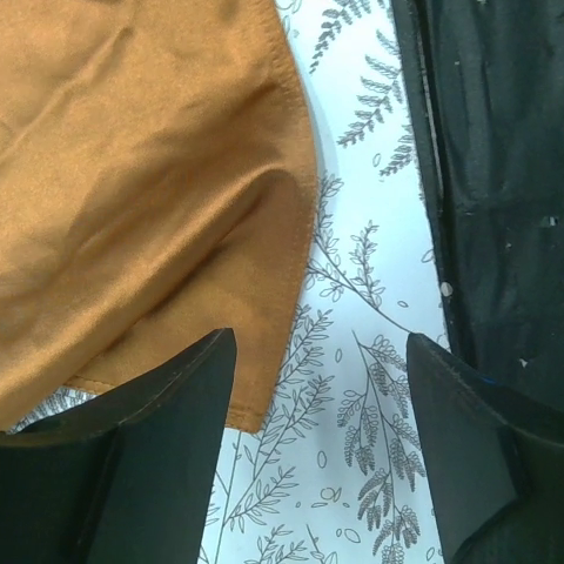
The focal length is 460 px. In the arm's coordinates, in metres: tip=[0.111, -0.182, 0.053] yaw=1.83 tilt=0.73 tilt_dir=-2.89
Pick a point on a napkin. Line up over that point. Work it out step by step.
Napkin: at (121, 176)
Where the gripper would land: (319, 317)
Offset right in the image ≈ -0.077 m
Offset up in the image ≈ 0.056 m
Image right, in the arm's axes = (cos(yaw), sin(yaw)) = (cos(1.83), sin(1.83)) = (-0.256, 0.967)
Image up, in the arm's axes = (-sin(yaw), cos(yaw)) = (-0.967, -0.256)
Move = offset right · image right + offset up · image up = -0.077 · (-0.256, 0.967) + 0.056 · (-0.967, -0.256) = (-0.034, -0.089) m
New position = tip + move = (0.111, -0.182) + (-0.034, -0.089) = (0.077, -0.271) m
Length of the move = √((-0.034)² + (-0.089)²) = 0.095 m
Lined up before the move (within 0.02 m)? 0.095 ≥ 0.02, so no
